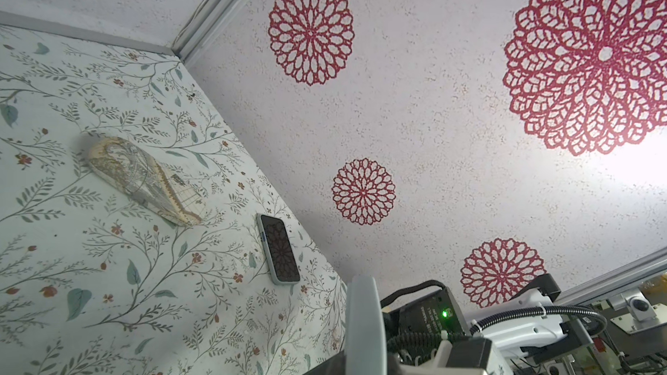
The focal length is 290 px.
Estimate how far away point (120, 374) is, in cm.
29.7
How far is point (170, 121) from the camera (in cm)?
53.4
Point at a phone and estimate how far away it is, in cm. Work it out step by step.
Location: (283, 268)
Edge pixels: (269, 215), (288, 284)
Apparent size = √((288 − 269)² + (284 − 215)²) = 72 px
True size ≈ 14.3 cm
Depth = focal length × true size / apparent size = 290 × 14.3 / 72 = 57.6 cm
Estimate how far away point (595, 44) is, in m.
0.573
